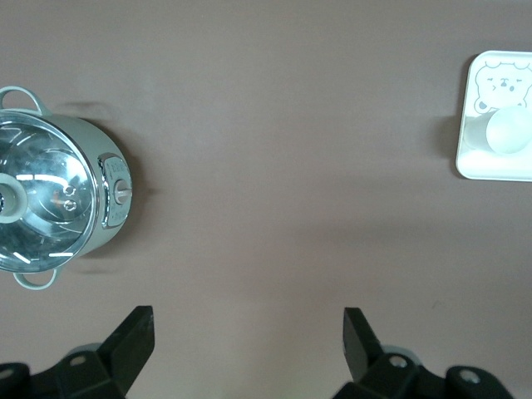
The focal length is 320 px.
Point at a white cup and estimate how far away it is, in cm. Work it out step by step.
Pixel: (501, 132)
Edge pixels: (498, 110), (498, 153)
Span in pixels = 153 − 110 = 43 px
Actual span ≈ 6.7 cm
Depth = focal length × actual span / span in pixels = 320 × 6.7 / 43 = 49.9 cm
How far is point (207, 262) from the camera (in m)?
0.625
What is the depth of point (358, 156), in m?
0.589
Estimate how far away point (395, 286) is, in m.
0.629
